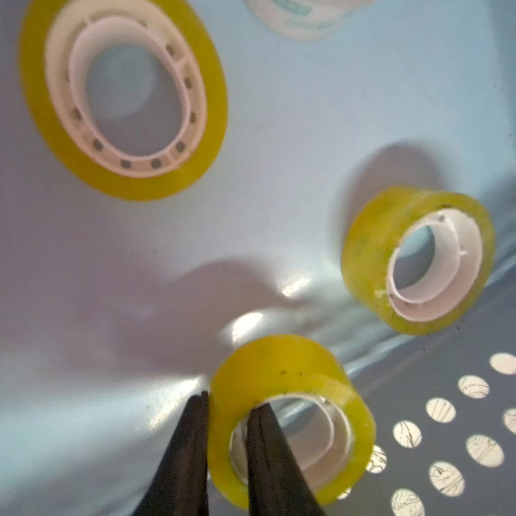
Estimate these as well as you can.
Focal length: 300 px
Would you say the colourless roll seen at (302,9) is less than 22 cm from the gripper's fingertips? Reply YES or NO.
YES
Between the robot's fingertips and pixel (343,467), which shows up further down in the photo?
pixel (343,467)
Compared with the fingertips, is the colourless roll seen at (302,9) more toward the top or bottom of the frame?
top
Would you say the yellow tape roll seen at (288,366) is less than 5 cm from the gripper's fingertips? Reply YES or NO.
YES
